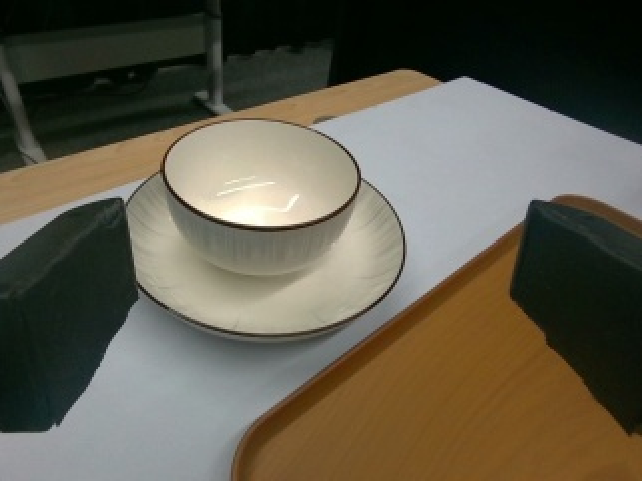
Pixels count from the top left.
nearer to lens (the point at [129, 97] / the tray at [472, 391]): The tray at [472, 391]
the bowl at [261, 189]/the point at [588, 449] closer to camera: The point at [588, 449]
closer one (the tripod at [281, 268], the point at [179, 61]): Not in view
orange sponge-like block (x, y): Orange sponge-like block not found
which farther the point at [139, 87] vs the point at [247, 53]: The point at [247, 53]
